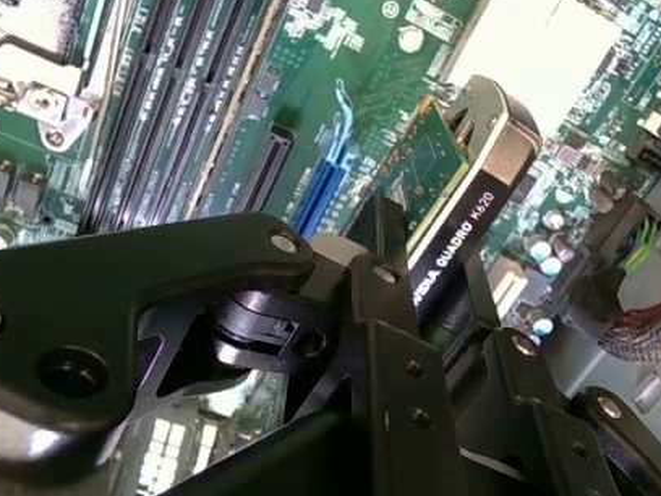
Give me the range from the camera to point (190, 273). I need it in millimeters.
90 millimeters

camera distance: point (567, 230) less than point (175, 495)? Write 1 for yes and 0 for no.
0

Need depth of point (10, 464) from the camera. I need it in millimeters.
64 millimeters

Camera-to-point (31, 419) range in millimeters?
62 millimeters

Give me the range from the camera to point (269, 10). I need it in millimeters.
208 millimeters

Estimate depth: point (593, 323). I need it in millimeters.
191 millimeters

